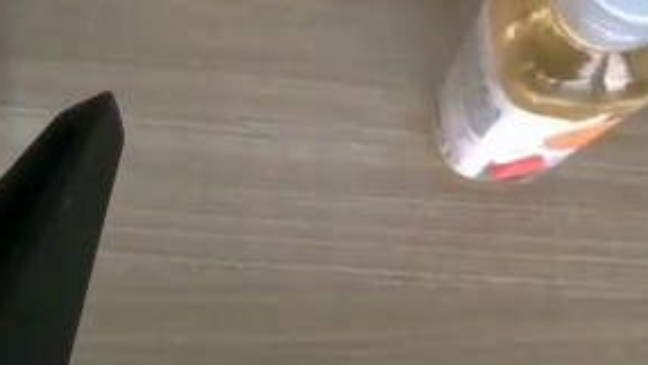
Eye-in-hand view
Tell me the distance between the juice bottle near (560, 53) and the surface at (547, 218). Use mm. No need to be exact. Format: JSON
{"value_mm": 160}
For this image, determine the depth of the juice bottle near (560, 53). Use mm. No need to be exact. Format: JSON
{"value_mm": 235}
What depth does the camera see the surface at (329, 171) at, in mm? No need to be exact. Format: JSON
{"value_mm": 373}
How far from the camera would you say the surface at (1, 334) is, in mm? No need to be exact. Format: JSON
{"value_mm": 79}
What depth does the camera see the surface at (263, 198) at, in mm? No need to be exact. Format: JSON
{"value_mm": 368}
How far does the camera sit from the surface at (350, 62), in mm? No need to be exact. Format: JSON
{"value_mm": 385}
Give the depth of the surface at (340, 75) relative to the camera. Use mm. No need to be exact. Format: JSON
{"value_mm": 383}
